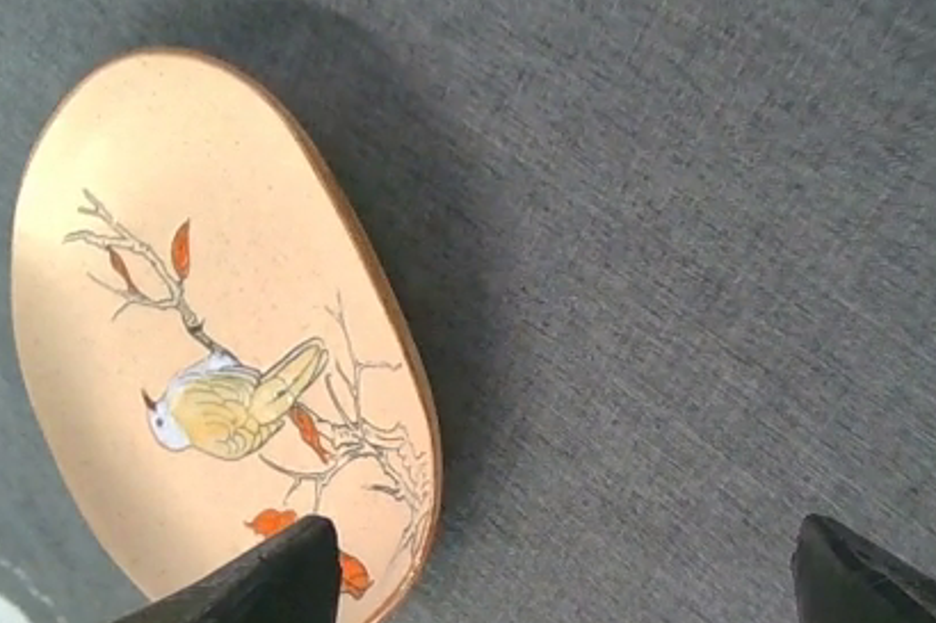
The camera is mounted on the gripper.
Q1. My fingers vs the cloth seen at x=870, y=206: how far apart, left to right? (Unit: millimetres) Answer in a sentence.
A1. My estimate is 67 millimetres right.

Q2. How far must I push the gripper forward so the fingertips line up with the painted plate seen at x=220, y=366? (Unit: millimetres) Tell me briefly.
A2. The painted plate: 135 millimetres.

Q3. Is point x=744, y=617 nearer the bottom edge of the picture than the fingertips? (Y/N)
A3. Y.

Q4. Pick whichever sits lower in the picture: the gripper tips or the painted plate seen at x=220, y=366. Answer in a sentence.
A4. The gripper tips are lower in the picture.

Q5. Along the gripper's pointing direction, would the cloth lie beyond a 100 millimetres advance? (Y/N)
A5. N

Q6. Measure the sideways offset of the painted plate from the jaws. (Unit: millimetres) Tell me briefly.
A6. Roughly 122 millimetres left for the painted plate.

